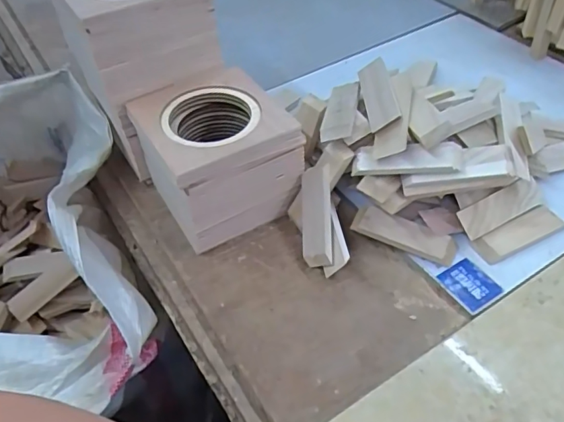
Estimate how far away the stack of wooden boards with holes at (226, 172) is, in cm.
51.7
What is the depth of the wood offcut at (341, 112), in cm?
49.9
